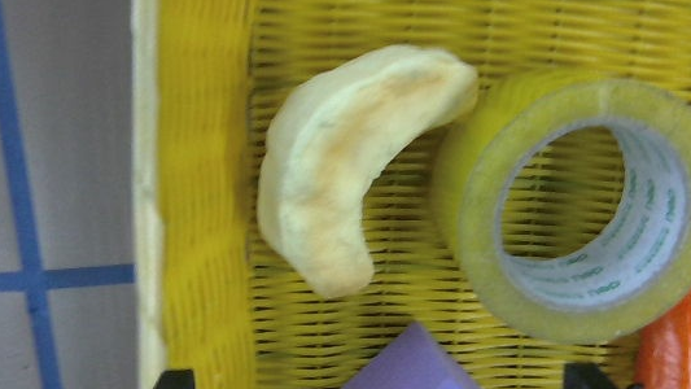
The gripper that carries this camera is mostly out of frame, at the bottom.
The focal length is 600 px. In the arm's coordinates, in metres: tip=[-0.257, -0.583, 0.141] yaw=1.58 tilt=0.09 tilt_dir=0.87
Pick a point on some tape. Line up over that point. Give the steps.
Tape: pixel (597, 293)
Spot straight below the gripper: (343, 258)
Gap right in the picture ≈ 0.108 m
Gap up in the picture ≈ -0.019 m
Picture right, in the arm's axes = (cos(yaw), sin(yaw)) = (cos(1.58), sin(1.58)) = (-0.009, 1.000)
Picture up, in the arm's axes = (-sin(yaw), cos(yaw)) = (-1.000, -0.009)
Move = gap right × picture right + gap up × picture up = 0.108 × (-0.009, 1.000) + (-0.019) × (-1.000, -0.009) = (0.018, 0.108) m
Target = tip + move = (-0.257, -0.583) + (0.018, 0.108) = (-0.239, -0.475) m
Distance to move = √(0.018² + 0.108²) = 0.109 m
Lined up before moving (within 0.02 m)? 0.109 ≥ 0.02, so no
